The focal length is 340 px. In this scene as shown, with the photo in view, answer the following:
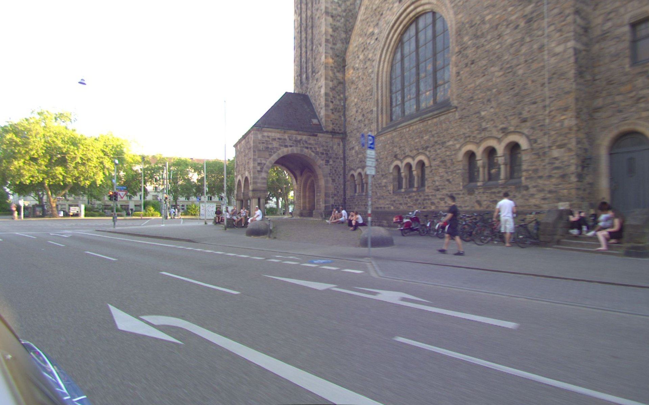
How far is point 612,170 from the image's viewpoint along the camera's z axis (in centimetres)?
1127

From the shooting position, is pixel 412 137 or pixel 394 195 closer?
pixel 412 137

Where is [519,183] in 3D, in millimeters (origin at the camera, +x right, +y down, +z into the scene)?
(7658, -650, 12891)

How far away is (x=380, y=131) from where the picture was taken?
71.9ft

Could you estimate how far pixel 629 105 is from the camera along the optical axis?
34.9 feet

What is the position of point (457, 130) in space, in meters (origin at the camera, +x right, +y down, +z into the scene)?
(6.42, -3.19, 15.64)

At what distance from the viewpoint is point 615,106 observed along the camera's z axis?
1096 centimetres

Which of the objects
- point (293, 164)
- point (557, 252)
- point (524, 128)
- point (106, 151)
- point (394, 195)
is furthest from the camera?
point (106, 151)

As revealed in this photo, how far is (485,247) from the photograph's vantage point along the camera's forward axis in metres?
11.1

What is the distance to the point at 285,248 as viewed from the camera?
1233 cm

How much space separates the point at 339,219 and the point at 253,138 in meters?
8.00

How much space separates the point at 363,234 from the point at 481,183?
5.54m

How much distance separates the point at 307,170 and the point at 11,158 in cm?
6044

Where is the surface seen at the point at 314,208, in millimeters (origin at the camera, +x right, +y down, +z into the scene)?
(-383, 552, 26846)

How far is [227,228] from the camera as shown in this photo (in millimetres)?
22067

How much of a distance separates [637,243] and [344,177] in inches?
719

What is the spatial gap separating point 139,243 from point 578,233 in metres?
17.1

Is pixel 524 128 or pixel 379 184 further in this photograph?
pixel 379 184

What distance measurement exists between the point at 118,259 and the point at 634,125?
16192 millimetres

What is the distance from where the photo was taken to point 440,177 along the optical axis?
16.6 meters

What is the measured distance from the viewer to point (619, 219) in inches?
368

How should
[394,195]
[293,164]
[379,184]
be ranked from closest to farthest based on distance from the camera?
1. [394,195]
2. [379,184]
3. [293,164]

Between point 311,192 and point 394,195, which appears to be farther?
point 311,192
